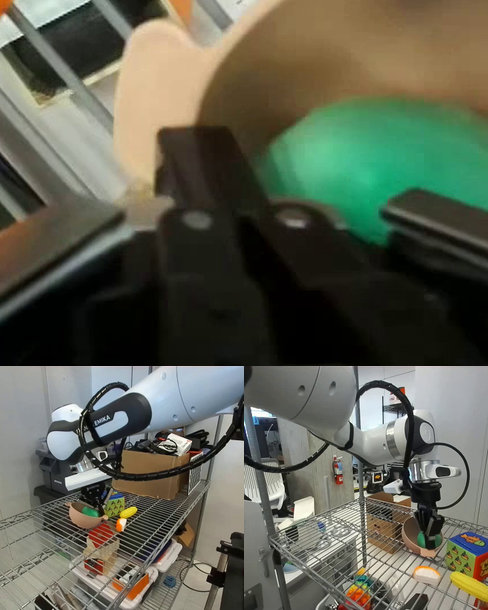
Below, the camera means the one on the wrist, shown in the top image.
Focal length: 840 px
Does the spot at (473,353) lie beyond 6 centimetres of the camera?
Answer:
yes
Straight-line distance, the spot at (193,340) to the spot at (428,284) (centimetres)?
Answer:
4.5 centimetres
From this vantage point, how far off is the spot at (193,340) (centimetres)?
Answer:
9.4 centimetres
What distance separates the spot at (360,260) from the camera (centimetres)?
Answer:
12.2 centimetres
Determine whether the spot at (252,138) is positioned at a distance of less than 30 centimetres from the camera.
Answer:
yes
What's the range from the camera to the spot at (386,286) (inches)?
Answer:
4.3 inches
